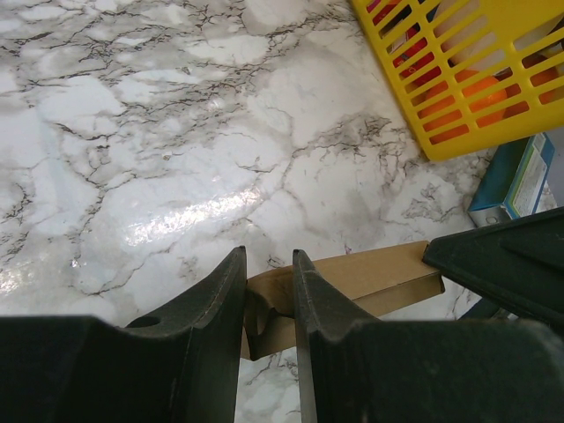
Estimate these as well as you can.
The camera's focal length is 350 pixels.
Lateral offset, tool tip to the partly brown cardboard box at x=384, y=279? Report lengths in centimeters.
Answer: right 5.6
